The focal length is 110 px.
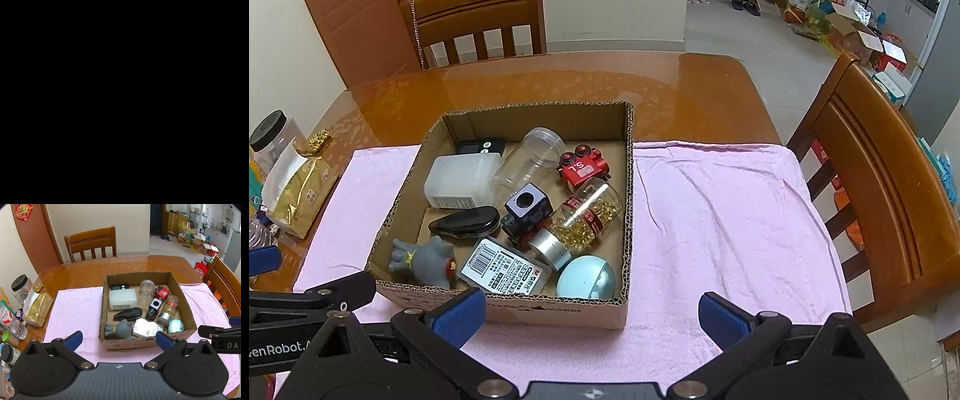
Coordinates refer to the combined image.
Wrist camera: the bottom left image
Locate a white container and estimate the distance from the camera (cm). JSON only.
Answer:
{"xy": [122, 298], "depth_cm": 33.8}

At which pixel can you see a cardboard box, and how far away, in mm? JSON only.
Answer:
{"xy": [148, 340], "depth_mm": 250}

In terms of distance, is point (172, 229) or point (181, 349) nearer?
point (181, 349)

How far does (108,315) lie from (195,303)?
1.106 ft

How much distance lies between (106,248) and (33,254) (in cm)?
136.7

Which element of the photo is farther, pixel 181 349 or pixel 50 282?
pixel 50 282

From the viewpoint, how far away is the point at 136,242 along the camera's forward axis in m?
1.891

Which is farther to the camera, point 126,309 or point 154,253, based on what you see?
point 154,253

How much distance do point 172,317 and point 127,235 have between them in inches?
77.36

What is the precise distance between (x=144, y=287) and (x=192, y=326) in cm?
19.4

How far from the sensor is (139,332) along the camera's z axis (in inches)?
11.91

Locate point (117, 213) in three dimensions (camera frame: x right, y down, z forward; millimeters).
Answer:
(-22, -1528, 1405)

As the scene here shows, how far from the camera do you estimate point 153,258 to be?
23.14 inches

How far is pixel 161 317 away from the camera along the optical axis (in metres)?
0.291

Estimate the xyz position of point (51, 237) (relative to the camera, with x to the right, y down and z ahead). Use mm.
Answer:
(-1249, -1259, 1512)

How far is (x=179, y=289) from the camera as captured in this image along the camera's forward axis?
1.086 ft

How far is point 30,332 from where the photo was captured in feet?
1.124

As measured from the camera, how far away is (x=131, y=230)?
1.677 metres

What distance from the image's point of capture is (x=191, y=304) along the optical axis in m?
0.372
